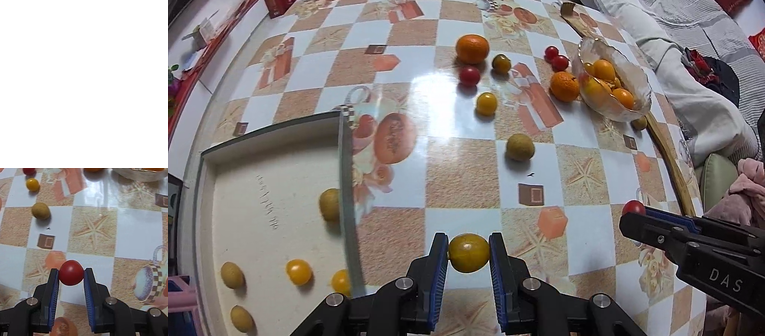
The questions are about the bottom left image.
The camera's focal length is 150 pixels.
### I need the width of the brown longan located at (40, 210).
2.8 cm

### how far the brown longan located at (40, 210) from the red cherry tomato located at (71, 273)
11.2 cm

